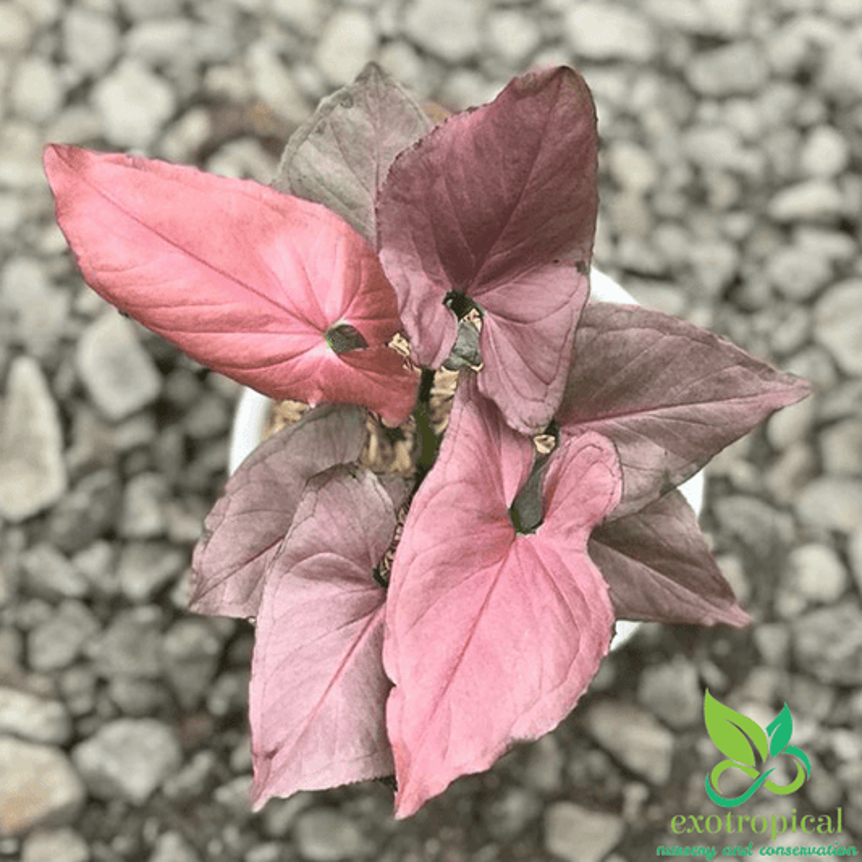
[request] Before the grasp: does the white stone at [128, 759] fit within a 1.7 centimeters grip aperture? (yes/no)
[reply] No
[request] Would the pink arrowhead leaf at [490, 602] go between two walls 3 centimeters apart? (yes/no)
[reply] No
[request] Along the viewing direction, how far away is the pink arrowhead leaf at [490, 602] in cm? No need to be exact. Number only.
[reply] 38
[request] width of the white plastic pot at [261, 416] in cm? No need to be exact. Number only.
[reply] 13
[request] Depth estimate for the white plastic pot at [261, 416], please. Measure in cm. No need to be exact. Number only.
[reply] 48
[request] Of the syngonium plant at [473, 487] and the white stone at [128, 759], which lies nearer to the camera?
[reply] syngonium plant
